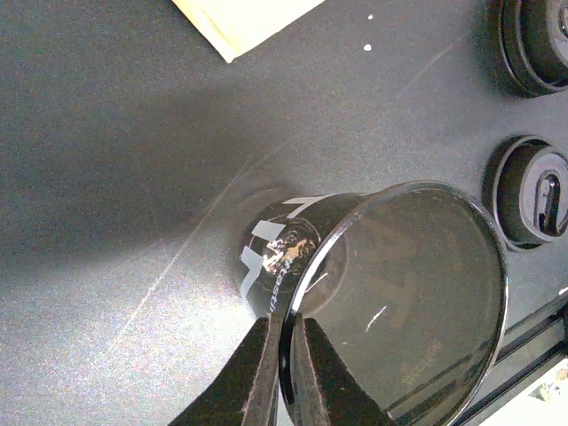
the spot at column 392, row 238-the spot at column 393, row 128 closer to camera - the spot at column 392, row 238
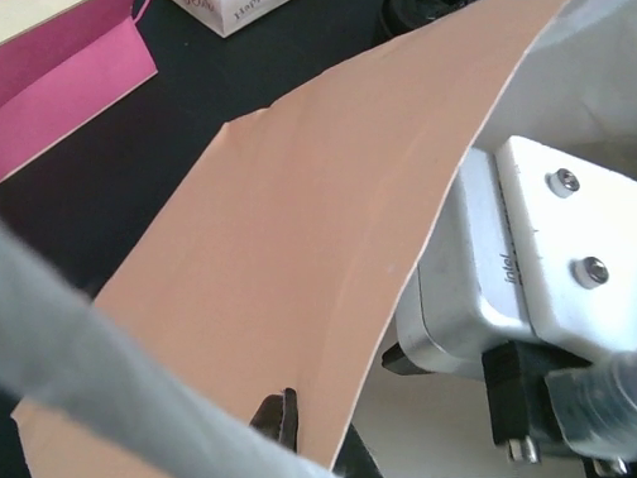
the spot at column 75, row 70-the spot at column 546, row 266 closer to camera - the spot at column 546, row 266
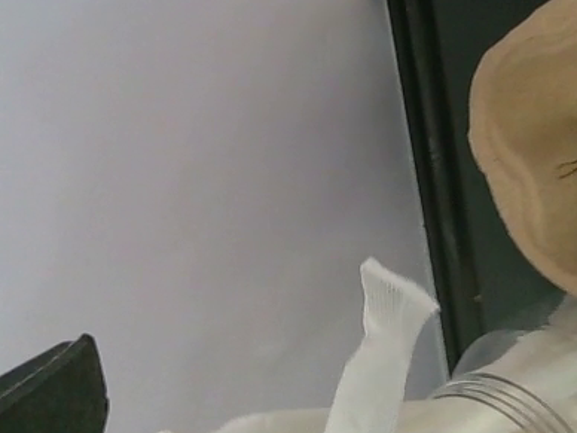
the spot at column 134, row 27-the spot at column 320, row 186 closer to camera - the spot at column 134, row 27
